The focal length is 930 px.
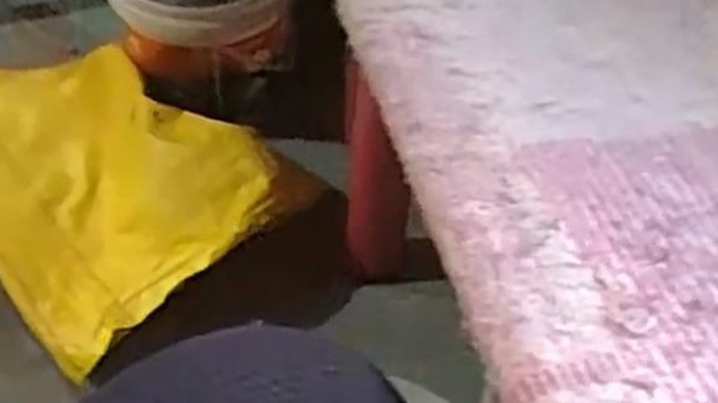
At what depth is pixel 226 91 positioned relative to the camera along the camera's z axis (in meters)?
1.020

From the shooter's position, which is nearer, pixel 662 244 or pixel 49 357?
pixel 662 244

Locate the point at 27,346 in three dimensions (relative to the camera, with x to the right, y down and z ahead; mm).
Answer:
(-305, 134, 840)

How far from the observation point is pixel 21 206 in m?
0.922

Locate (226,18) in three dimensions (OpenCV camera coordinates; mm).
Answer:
(-126, -173, 865)

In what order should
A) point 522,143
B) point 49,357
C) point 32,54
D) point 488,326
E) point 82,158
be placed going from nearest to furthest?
1. point 488,326
2. point 522,143
3. point 49,357
4. point 82,158
5. point 32,54

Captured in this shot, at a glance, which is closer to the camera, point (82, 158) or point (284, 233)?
point (284, 233)

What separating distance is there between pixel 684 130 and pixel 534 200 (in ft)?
0.260

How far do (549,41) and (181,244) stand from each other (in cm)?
51.0

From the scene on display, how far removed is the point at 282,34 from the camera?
2.753 feet

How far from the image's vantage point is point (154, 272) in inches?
33.09

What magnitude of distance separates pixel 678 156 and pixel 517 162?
0.214 feet

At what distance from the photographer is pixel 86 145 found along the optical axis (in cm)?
95.4

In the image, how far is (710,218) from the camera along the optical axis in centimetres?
34.2

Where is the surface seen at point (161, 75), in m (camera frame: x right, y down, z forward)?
(-0.227, -0.145, 1.045)

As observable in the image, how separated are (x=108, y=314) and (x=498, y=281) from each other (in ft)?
1.866

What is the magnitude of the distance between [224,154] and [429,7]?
1.564 feet

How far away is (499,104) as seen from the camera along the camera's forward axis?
1.206 ft

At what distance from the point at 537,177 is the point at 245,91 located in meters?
0.699

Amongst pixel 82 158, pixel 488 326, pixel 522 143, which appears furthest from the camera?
pixel 82 158

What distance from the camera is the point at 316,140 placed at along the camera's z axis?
104.5 centimetres

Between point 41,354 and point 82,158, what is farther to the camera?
point 82,158

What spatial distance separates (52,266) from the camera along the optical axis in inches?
34.45
